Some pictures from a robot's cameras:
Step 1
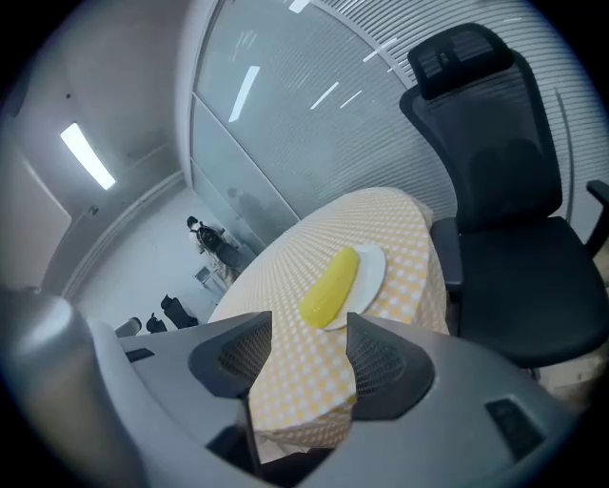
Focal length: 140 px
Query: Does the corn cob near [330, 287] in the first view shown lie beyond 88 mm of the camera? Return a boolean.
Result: True
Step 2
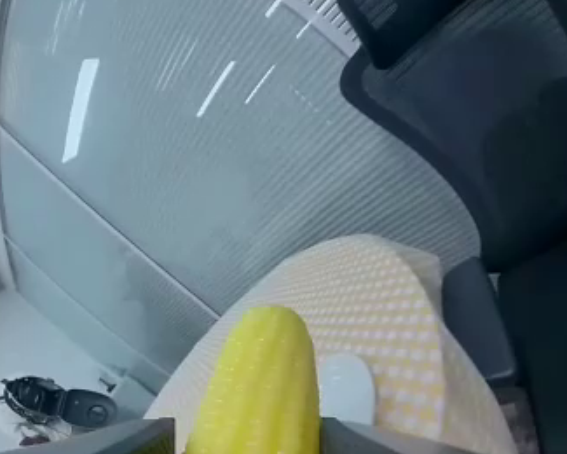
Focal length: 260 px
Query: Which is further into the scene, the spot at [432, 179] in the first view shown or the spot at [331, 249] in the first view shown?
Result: spot at [432, 179] in the first view shown
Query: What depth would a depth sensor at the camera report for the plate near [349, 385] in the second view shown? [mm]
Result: 233
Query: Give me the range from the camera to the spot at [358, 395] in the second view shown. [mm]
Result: 215
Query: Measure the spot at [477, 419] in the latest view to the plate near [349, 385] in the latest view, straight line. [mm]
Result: 128
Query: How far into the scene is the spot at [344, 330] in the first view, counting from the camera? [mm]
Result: 177
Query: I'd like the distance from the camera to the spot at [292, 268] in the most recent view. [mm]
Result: 709
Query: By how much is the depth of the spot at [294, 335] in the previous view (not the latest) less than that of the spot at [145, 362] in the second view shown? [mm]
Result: 1527
